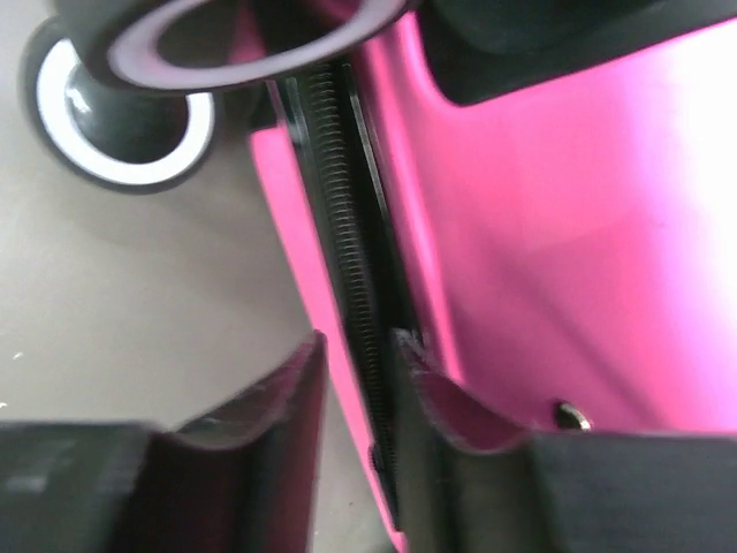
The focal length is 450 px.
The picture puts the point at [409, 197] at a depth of 13.5 cm.
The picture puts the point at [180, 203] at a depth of 18.5 cm.
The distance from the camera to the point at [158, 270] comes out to 18.8 cm.
